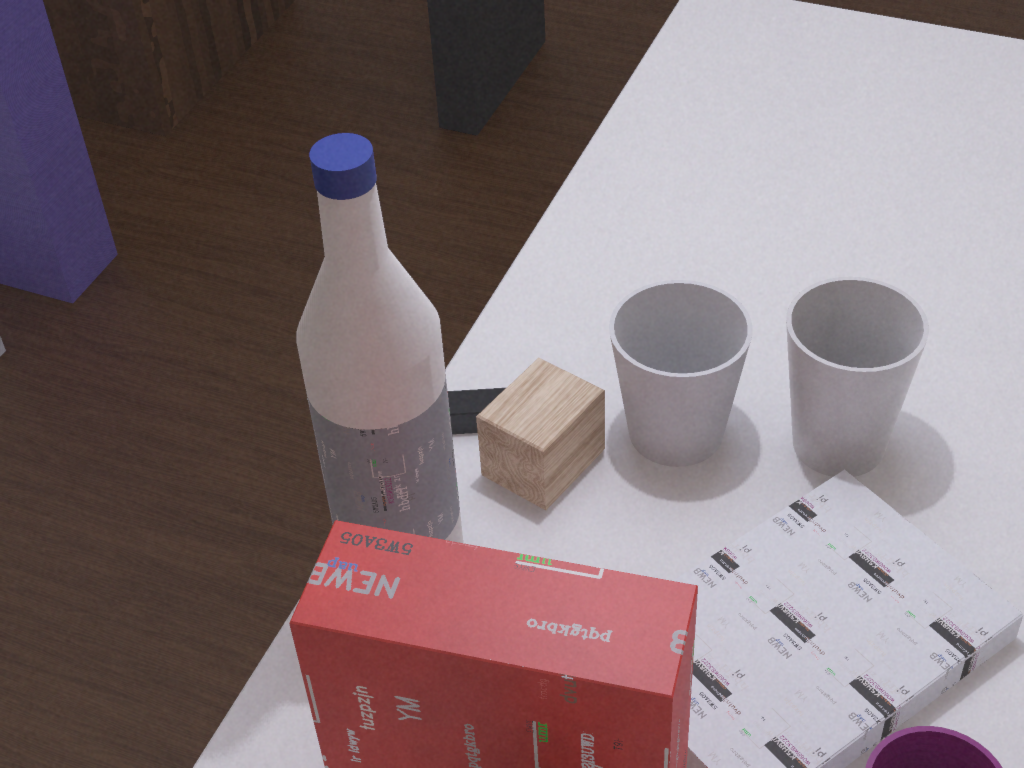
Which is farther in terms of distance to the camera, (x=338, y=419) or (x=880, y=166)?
(x=880, y=166)

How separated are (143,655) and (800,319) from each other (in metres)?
1.207

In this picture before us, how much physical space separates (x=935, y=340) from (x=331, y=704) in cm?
54.0

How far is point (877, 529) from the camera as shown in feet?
2.969

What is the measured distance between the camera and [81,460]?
7.010 ft

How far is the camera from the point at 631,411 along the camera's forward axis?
3.142 feet

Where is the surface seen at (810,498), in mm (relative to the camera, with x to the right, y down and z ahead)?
(180, 69, 924)

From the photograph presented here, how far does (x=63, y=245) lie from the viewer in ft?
7.576

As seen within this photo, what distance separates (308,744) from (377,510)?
0.134 meters

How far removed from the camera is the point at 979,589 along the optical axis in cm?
87.1

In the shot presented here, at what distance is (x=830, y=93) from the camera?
4.135 feet

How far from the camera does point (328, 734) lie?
2.357 ft

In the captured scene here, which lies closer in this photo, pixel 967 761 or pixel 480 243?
pixel 967 761

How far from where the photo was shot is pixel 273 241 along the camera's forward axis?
2.459 meters

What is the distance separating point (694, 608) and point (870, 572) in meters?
0.254

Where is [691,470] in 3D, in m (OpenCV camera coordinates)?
(0.114, 0.055, 0.975)

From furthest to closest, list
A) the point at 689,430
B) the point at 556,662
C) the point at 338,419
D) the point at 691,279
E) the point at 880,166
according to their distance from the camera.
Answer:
the point at 880,166 → the point at 691,279 → the point at 689,430 → the point at 338,419 → the point at 556,662
